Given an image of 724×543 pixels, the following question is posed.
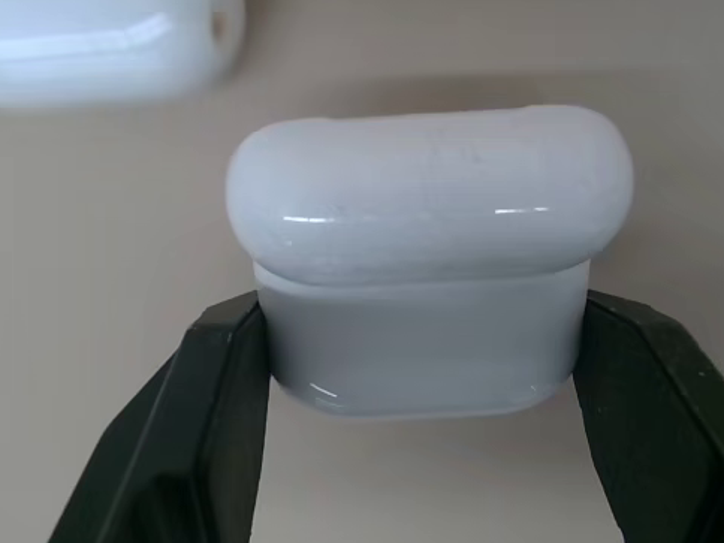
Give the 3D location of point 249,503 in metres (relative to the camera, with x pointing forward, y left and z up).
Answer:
(0.076, 0.015, -0.030)

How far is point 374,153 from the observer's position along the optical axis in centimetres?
7.3

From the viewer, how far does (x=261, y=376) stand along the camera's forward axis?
0.284ft

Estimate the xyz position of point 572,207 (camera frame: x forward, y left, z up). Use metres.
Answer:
(0.070, -0.025, 0.008)

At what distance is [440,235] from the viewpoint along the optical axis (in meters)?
0.071

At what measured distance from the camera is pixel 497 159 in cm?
7.1

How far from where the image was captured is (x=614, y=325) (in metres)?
0.080

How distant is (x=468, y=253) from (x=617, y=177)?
0.020m

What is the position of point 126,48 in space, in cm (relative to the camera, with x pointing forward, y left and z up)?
(8.4, 3.4, 3.2)

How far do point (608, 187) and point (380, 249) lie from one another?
28 millimetres

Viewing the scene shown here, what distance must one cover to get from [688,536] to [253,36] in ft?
0.305

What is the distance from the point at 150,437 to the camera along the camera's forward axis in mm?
64

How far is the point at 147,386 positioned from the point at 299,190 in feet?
0.097

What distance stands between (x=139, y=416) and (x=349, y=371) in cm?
3.2

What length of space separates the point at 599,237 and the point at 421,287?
24 mm

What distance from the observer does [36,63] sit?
0.279 feet

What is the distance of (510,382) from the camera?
0.290ft

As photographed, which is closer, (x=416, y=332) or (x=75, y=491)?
(x=75, y=491)

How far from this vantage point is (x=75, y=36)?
0.273 feet
